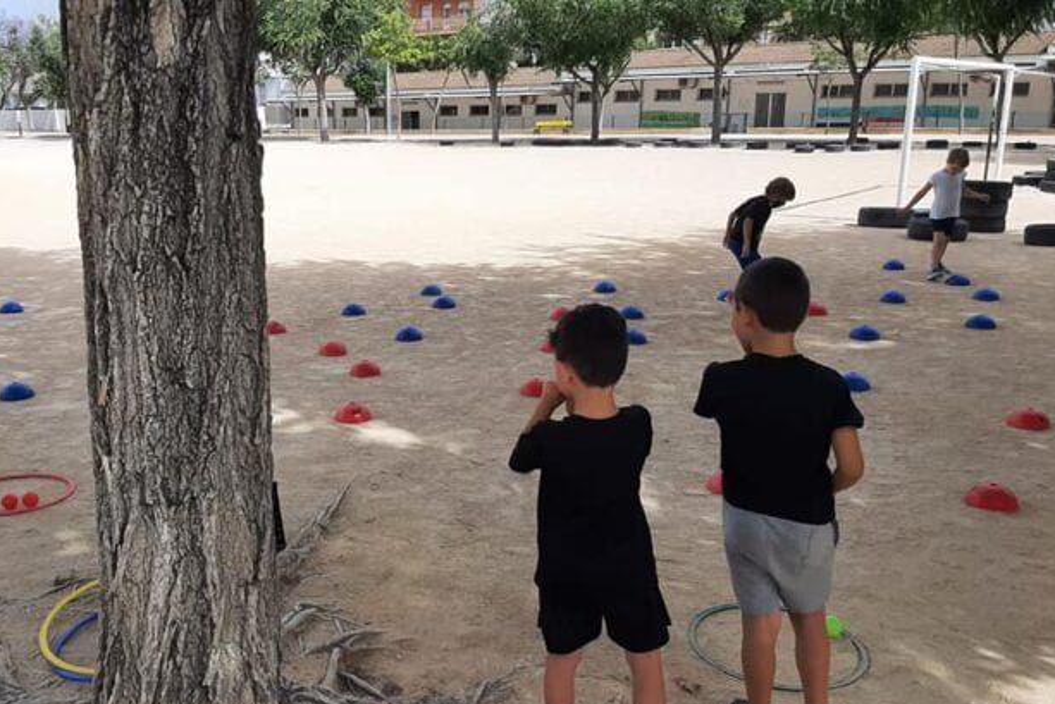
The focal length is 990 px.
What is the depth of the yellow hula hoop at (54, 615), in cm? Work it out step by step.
Endpoints: (92, 579), (88, 681)
Actual size ≈ 36.1 cm
Size in the image = √((92 - 88)² + (681 - 579)²) = 102 px
Depth = focal length · actual size / size in the image = 990 · 36.1 / 102 = 350.4 cm
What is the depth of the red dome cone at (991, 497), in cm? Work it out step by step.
Endpoints: (963, 497), (1020, 506)
Actual size ≈ 26.6 cm
Size in the image = √((1020 - 963)² + (506 - 497)²) = 58 px
Depth = focal length · actual size / size in the image = 990 · 26.6 / 58 = 454.0 cm
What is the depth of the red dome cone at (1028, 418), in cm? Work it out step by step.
Endpoints: (1006, 418), (1051, 422)
Actual size ≈ 26.0 cm
Size in the image = √((1051 - 1006)² + (422 - 418)²) = 45 px
Depth = focal length · actual size / size in the image = 990 · 26.0 / 45 = 572.0 cm
